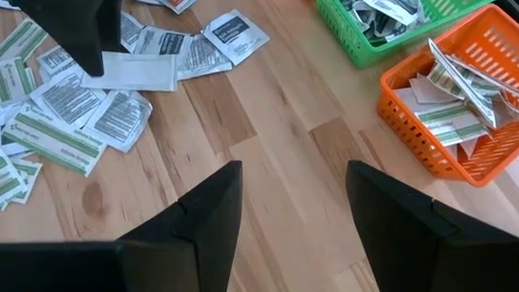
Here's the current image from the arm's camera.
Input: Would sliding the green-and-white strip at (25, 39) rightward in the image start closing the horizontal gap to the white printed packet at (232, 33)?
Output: yes
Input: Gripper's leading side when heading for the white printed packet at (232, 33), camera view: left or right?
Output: left
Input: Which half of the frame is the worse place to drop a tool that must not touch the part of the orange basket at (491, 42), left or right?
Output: right
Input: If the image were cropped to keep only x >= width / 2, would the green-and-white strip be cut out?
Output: yes
